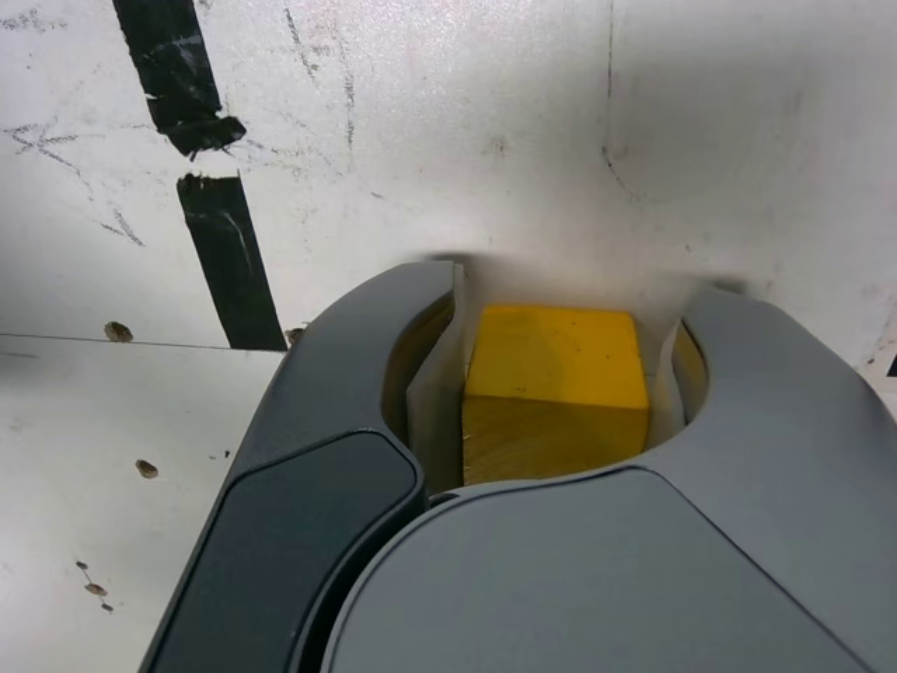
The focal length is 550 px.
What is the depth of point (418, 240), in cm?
13.9
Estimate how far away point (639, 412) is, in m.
0.109
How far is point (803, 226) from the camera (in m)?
0.122
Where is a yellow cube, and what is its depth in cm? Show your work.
Location: (555, 396)
Edges: (464, 395), (645, 391)
Size in pixels = √((645 − 464)² + (395 − 391)²) = 181 px
Real size ≈ 3.7 cm
Distance from the camera = focal length × real size ÷ size in pixels = 550 × 3.7 ÷ 181 = 11.2 cm
